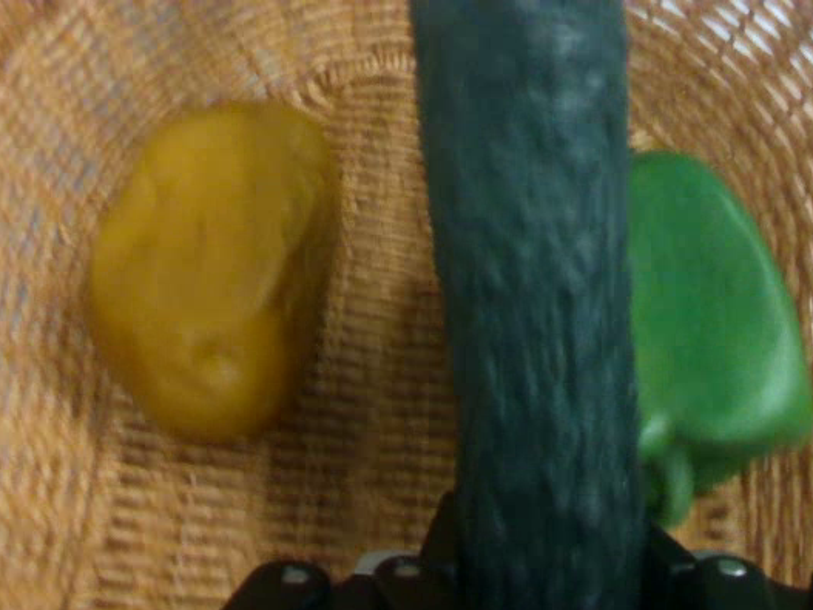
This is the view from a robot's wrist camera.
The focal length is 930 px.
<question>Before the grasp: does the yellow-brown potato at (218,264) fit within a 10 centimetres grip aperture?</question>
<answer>Yes.</answer>
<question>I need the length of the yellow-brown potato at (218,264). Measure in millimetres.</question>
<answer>82 millimetres.</answer>
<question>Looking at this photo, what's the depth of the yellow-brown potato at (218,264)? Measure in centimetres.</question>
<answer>21.1 centimetres.</answer>
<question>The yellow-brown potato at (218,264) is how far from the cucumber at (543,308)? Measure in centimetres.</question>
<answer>9.7 centimetres.</answer>
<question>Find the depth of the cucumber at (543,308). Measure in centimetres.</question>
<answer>13.6 centimetres.</answer>
